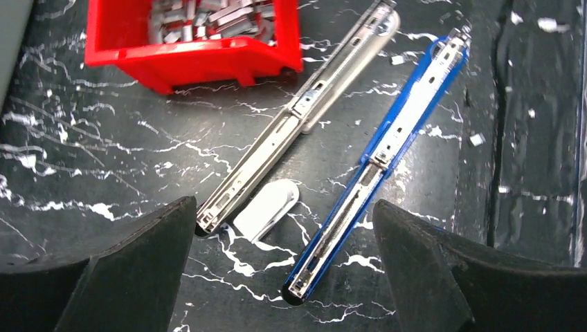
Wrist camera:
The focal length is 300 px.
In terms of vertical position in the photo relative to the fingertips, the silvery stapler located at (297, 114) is further up.
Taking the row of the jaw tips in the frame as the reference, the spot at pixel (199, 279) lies below it.
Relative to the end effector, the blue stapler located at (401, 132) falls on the right.
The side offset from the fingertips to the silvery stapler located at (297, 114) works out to 1.1 cm to the right.
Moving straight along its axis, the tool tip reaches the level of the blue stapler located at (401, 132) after 10.8 cm.
